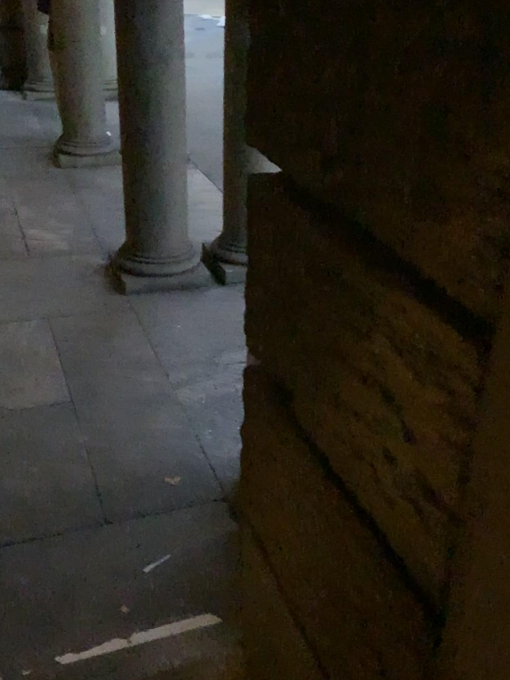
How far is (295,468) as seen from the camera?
5.83ft

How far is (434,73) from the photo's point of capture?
1.06 metres

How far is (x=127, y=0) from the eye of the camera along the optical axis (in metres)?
4.78

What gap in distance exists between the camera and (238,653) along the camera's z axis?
234 centimetres

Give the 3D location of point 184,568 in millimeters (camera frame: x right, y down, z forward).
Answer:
(-263, 858, 3079)

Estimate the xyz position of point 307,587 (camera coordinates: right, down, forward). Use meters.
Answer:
(0.12, 0.55, 1.82)

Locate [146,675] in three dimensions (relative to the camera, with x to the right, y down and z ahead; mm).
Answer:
(-312, 968, 2370)

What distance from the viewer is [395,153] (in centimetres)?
119

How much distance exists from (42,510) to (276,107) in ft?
7.70

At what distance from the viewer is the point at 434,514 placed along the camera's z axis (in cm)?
122

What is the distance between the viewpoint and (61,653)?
261 centimetres

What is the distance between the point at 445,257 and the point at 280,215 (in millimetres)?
657

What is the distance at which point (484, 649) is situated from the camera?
1.06 meters

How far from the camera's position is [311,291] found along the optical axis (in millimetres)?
1589

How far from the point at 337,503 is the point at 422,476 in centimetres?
37

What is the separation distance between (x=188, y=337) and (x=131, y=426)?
925mm

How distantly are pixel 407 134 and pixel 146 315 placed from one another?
13.0 feet

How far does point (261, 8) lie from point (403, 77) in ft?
1.88
